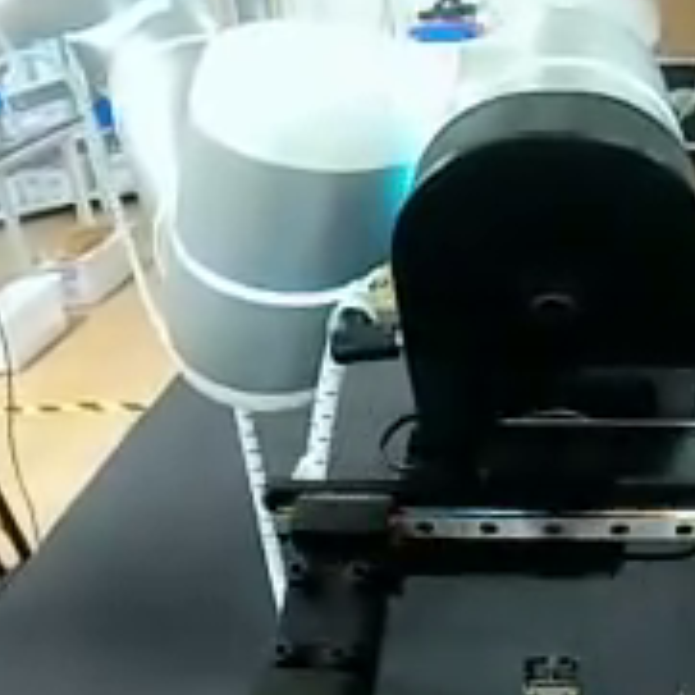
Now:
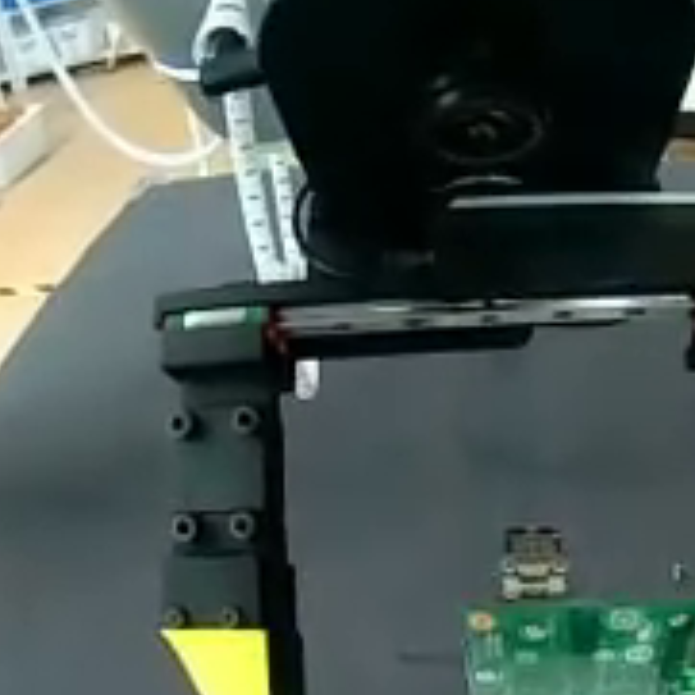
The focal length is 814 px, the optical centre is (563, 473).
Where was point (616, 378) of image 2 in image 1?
hidden
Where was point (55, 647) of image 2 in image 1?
out of view
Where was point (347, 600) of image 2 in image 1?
out of view
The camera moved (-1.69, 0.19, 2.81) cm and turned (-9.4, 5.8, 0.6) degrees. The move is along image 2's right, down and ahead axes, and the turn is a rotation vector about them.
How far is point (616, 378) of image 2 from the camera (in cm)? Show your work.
Match in image 1: hidden, so can't triangulate
Depth ≈ 46.6 cm
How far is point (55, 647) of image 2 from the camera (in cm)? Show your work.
Match in image 1: out of view, so can't triangulate
Depth ≈ 33.3 cm
